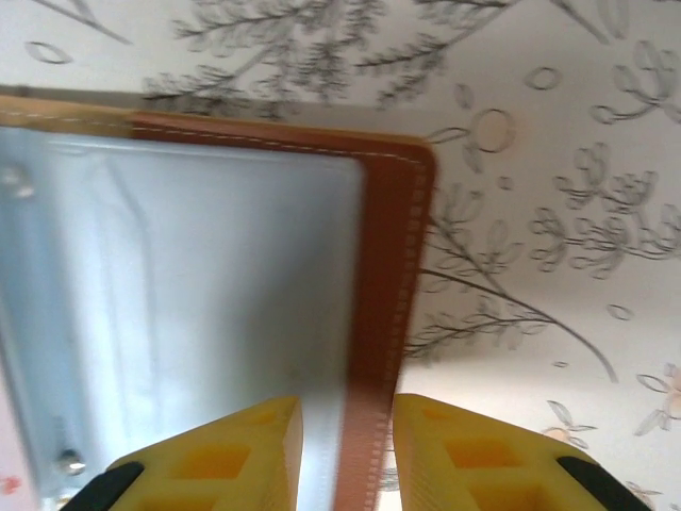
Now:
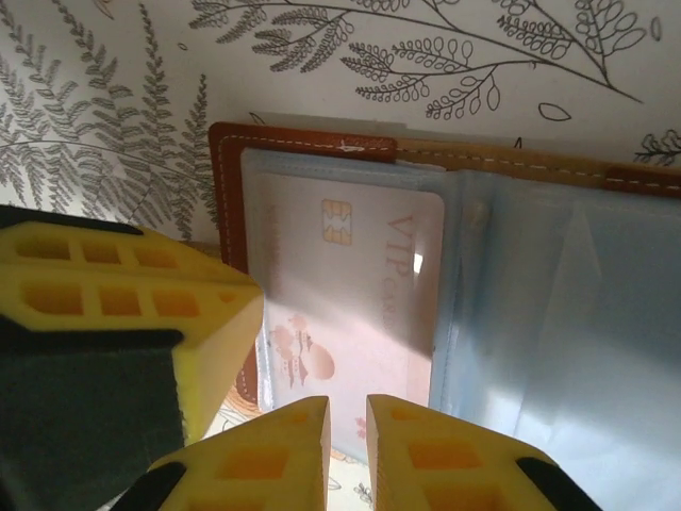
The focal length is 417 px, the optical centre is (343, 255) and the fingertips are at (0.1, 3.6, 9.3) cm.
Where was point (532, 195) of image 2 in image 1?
[48, 146]
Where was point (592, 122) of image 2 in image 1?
[93, 66]
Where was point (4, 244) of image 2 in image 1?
out of view
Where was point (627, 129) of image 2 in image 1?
[127, 72]
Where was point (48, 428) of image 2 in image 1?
out of view
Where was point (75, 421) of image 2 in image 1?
out of view
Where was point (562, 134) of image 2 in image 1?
[69, 79]
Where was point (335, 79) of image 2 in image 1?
out of view
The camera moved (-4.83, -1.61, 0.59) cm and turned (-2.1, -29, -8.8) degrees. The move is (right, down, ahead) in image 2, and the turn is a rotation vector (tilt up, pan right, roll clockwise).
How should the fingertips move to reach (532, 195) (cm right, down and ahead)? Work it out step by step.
Match in image 1: (48, 146)
Lens distortion: small
With the camera's turn undone = (48, 146) rotated by (2.1, 29, 8.8) degrees = (312, 128)
Shift in x = 312 - 532 = -220 px
Pixels from centre = 312 - 343 = -31 px
Depth = (focal length * move right - pixels from centre * move ahead) / shift = (417 * (-4.83) - (-31) * 0.59) / (-220) = (-2014.11 - (-18.29)) / (-220) = -1995.82 / (-220) = 9.1 cm
Right of the camera = (x - centre x) * depth / focal length = (532 - 343) * 9.1 / 417 = 4.1 cm
Down from the camera = (y - centre y) * depth / focal length = (195 - 255) * 9.1 / 417 = -1.3 cm
Offset = (right, down, depth) - fingertips = (4.1, -1.3, 9.1) - (0.1, 3.6, 9.3) = (4.0, -4.9, -0.2) cm
Between the fingers? no
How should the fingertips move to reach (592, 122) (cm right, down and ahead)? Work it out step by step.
Match in image 1: (93, 66)
Lens distortion: small
With the camera's turn undone = (93, 66) rotated by (2.1, 29, 8.8) degrees = (354, 56)
Shift in x = 354 - 592 = -238 px
Pixels from centre = 354 - 343 = 11 px
Depth = (focal length * move right - pixels from centre * move ahead) / shift = (417 * (-4.83) - 11 * 0.59) / (-238) = (-2014.11 - 6.49) / (-238) = -2020.6 / (-238) = 8.5 cm
Right of the camera = (x - centre x) * depth / focal length = (592 - 343) * 8.5 / 417 = 5.1 cm
Down from the camera = (y - centre y) * depth / focal length = (122 - 255) * 8.5 / 417 = -2.7 cm
Offset = (right, down, depth) - fingertips = (5.1, -2.7, 8.5) - (0.1, 3.6, 9.3) = (5.0, -6.3, -0.8) cm
Between the fingers? no
